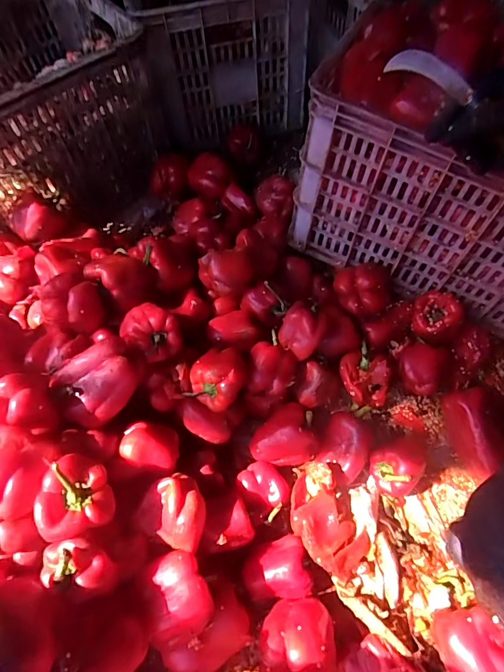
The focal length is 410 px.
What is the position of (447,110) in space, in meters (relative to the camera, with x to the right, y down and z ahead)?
(0.209, -0.241, 0.438)

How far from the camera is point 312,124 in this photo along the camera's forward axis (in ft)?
1.929

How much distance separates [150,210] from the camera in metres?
0.920

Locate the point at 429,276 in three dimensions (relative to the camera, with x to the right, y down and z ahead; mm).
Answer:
(298, -99, 684)

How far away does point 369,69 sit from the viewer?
20.99 inches

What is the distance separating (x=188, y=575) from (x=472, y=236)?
570 millimetres

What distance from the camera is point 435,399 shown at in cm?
67.1

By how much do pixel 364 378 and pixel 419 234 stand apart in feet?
0.772

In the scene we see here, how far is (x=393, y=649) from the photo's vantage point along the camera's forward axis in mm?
489

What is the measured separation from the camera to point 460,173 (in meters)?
0.516

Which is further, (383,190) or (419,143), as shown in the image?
(383,190)

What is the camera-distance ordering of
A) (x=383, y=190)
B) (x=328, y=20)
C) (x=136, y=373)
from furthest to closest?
1. (x=328, y=20)
2. (x=383, y=190)
3. (x=136, y=373)

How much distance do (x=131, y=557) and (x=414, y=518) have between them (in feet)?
1.307

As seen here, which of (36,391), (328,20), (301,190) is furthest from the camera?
(328,20)

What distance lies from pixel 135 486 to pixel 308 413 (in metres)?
0.255

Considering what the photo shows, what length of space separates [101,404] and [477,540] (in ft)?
1.405

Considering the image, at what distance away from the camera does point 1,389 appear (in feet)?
1.546

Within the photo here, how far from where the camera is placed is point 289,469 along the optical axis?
618 mm

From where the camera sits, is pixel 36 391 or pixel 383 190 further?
pixel 383 190

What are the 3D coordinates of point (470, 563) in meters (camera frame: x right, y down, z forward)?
(0.124, 0.130, 0.229)

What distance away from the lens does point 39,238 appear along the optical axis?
0.749m

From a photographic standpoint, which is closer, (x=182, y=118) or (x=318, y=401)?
(x=318, y=401)

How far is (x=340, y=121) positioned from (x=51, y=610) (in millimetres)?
662
